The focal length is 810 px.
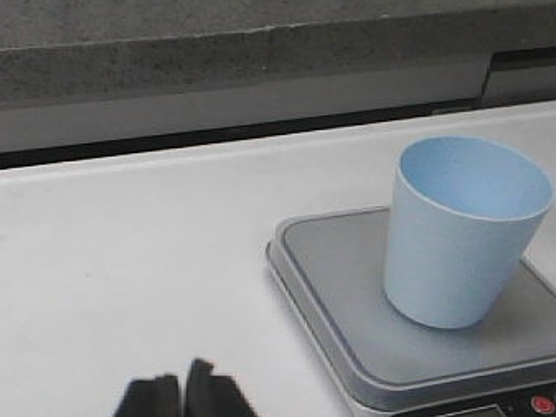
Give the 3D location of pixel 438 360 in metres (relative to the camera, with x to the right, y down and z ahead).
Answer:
(0.081, 0.078, 0.427)

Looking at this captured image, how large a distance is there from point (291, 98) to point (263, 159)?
6.0cm

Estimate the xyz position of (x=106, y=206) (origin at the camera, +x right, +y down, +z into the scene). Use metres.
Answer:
(-0.121, -0.001, 0.563)

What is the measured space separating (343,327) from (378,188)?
0.659ft

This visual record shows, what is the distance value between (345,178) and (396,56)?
0.374 ft

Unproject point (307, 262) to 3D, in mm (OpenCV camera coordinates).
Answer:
(17, 32, 481)

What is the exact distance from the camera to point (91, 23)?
58.2 cm

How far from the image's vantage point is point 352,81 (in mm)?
678

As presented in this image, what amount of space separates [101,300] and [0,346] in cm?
6.8

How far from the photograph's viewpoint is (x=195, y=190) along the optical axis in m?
0.59

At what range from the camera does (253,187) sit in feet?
1.98

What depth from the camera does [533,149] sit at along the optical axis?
2.278ft

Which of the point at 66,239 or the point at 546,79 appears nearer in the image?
the point at 66,239

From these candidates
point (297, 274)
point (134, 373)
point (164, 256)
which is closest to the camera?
point (134, 373)

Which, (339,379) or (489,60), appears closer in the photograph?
(339,379)

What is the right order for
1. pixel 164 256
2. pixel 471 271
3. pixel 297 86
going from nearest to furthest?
pixel 471 271 < pixel 164 256 < pixel 297 86

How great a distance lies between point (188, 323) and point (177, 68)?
8.12 inches

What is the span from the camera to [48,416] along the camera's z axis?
40.6 cm

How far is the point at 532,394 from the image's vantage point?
43.7cm

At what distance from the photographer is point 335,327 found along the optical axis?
439 mm

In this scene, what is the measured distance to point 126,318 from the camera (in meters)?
0.47

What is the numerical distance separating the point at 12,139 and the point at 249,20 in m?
0.20
